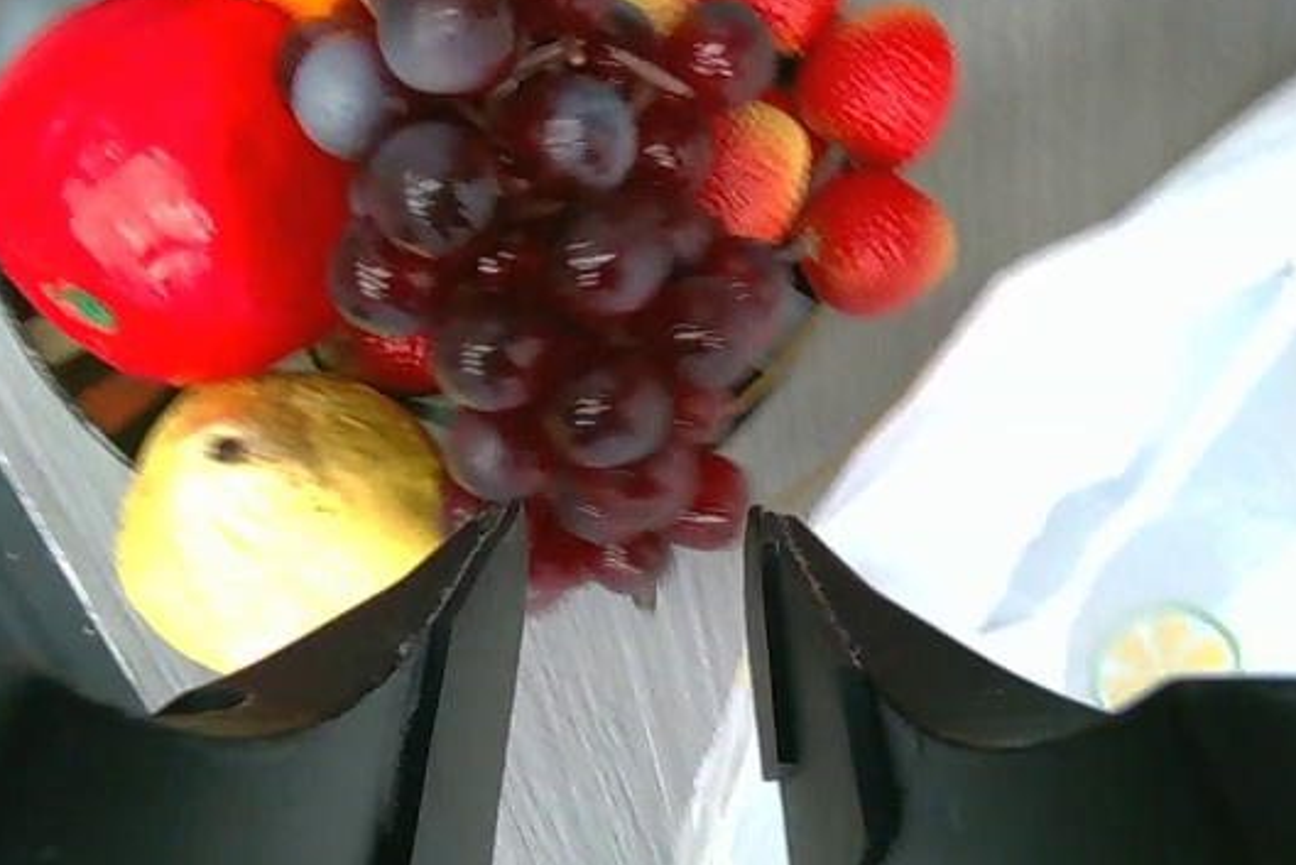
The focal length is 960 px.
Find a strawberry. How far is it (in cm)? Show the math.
Position in the image: (875, 84)
Edge pixels: (845, 148), (915, 8)
Span in the image = √((915 - 845)² + (148 - 8)²) = 157 px
Physical span ≈ 3.7 cm
Depth = focal length · physical span / span in the image = 960 · 3.7 / 157 = 22.6 cm
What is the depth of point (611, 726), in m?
0.371
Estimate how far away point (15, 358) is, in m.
0.249
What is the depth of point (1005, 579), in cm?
40.3
